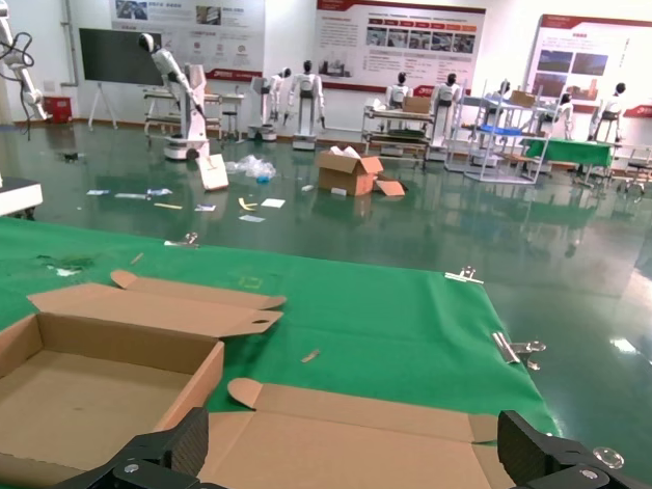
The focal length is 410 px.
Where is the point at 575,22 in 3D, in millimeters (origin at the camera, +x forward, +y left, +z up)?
(5871, -3658, 3256)

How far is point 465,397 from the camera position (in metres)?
0.491

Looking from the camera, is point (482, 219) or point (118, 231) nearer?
point (118, 231)

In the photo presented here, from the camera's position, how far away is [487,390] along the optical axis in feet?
1.659

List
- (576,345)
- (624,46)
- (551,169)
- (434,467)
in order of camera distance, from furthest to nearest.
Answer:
(551,169) > (624,46) > (576,345) > (434,467)

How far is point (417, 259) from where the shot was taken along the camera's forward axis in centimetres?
293.9

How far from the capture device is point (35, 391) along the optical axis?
44.4 centimetres

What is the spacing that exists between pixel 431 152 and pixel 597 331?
5104 millimetres

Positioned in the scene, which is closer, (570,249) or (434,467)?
(434,467)

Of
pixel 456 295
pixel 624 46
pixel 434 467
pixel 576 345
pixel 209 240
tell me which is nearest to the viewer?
pixel 434 467

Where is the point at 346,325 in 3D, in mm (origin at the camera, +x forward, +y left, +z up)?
(633, -32, -126)

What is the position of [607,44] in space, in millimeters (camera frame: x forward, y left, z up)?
(5881, -4139, 2944)

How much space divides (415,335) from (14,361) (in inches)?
20.60

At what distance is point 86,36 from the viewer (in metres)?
6.603

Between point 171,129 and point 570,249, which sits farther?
point 171,129

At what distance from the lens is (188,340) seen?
0.484m

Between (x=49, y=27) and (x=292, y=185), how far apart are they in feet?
17.258

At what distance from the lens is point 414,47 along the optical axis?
6429mm

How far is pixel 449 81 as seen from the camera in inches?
255.33

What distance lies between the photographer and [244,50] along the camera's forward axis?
672.9 centimetres

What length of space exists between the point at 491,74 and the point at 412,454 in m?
7.093

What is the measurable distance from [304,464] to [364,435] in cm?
7.4

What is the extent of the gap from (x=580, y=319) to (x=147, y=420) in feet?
8.197
